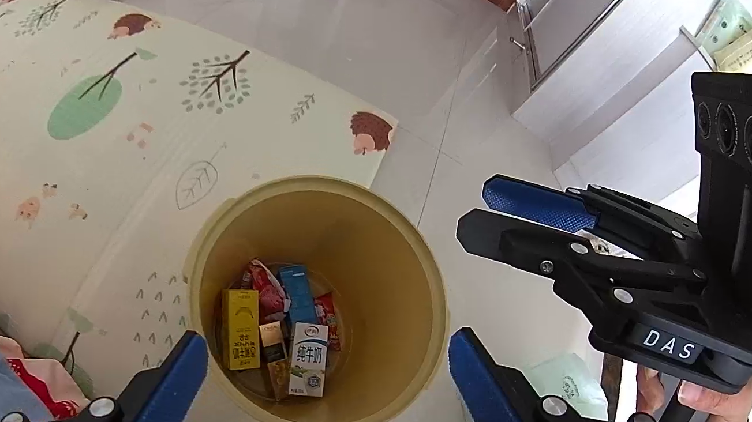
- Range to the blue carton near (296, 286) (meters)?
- 0.568 m
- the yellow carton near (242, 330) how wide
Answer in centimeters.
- 5.6 cm
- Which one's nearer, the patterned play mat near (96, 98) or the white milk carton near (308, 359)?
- The white milk carton
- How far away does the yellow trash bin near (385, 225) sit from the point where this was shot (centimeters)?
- 43.6 cm
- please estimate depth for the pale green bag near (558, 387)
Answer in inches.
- 19.4 in
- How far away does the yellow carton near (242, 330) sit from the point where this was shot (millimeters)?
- 507 mm
